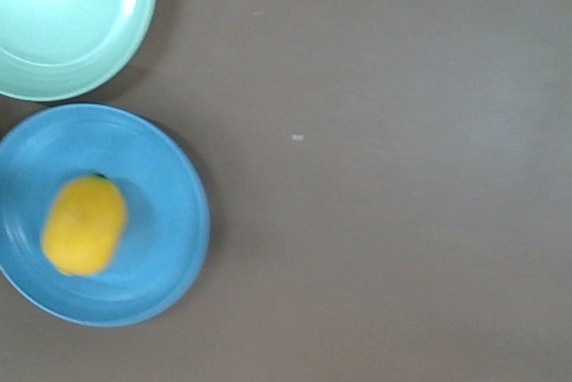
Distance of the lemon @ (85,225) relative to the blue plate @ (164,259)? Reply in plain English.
Looks like 3.3 in.
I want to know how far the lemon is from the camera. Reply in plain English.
16.7 in or so.
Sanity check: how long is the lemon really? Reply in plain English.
Around 3.3 in, longest side.
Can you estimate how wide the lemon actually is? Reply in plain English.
Best guess: 2.2 in.
